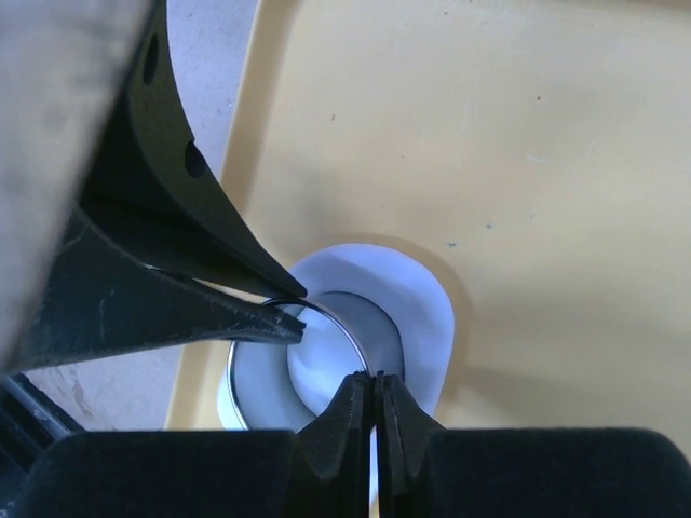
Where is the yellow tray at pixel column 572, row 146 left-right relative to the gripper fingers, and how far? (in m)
Close to 0.059 m to the right.
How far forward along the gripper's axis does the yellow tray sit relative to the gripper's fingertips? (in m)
Approx. 0.038 m.
